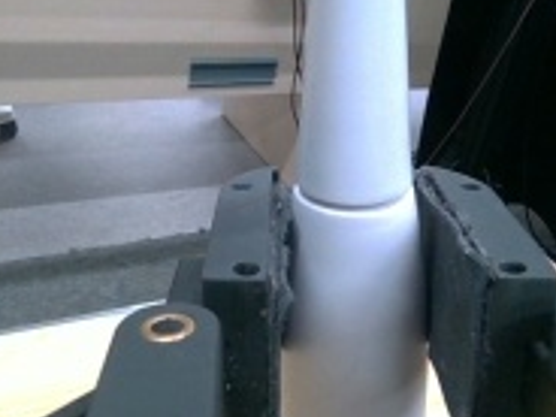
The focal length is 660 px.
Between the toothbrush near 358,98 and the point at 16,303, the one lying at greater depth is the point at 16,303.
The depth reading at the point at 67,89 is 1286 mm.
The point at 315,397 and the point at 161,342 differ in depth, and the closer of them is the point at 161,342.
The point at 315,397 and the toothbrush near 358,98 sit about 44 mm from each other.
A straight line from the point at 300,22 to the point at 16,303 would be 823 mm long.
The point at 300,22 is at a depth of 1439 mm.
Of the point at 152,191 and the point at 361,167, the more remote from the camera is the point at 152,191.
